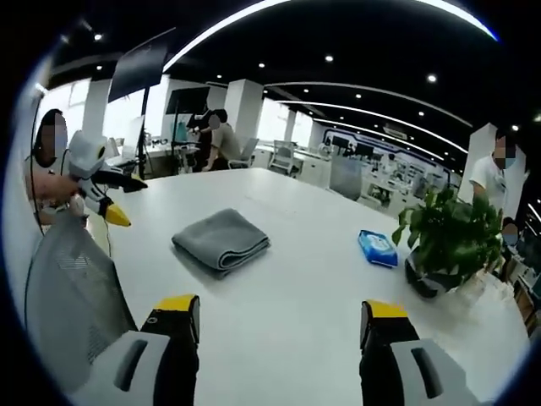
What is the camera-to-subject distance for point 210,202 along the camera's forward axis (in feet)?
2.125

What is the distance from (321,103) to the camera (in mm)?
4550

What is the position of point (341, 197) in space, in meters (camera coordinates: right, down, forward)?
(0.406, -0.120, 1.090)

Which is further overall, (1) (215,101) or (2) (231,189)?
(1) (215,101)

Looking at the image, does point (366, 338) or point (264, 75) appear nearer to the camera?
point (366, 338)

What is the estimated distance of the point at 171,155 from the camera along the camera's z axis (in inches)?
68.03

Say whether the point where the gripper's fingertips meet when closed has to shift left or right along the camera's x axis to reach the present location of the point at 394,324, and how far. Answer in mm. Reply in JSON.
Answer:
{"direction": "right", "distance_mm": 50}

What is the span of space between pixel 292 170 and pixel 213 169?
58.67 inches

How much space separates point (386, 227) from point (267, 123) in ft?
17.401

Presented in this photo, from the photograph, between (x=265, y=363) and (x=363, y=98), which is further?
(x=363, y=98)

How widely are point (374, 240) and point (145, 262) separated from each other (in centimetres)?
66.1

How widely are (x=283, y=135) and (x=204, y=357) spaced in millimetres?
6315

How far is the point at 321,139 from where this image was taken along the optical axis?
574.7cm

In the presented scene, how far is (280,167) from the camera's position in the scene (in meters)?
3.120

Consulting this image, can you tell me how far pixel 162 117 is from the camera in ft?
9.817

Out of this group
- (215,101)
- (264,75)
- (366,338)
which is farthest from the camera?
(215,101)

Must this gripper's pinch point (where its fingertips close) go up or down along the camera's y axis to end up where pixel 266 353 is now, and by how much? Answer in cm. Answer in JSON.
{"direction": "down", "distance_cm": 14.6}

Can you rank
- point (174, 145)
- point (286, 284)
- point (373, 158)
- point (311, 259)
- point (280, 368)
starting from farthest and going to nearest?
1. point (373, 158)
2. point (174, 145)
3. point (311, 259)
4. point (286, 284)
5. point (280, 368)

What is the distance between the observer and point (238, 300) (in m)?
0.289

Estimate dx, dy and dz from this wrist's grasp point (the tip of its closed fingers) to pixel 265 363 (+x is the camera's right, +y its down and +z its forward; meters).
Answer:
(-0.029, 0.152, 0.061)

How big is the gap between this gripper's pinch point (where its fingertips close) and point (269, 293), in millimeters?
214

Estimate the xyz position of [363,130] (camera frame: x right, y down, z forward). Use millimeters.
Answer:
(2891, -2904, 5055)

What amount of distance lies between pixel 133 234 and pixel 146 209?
16.2 cm

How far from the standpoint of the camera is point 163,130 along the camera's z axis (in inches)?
121.90

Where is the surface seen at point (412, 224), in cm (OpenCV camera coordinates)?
(41.3, 2.5, 43.6)

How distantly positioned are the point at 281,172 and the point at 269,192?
2.348m

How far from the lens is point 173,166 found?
196.7 centimetres
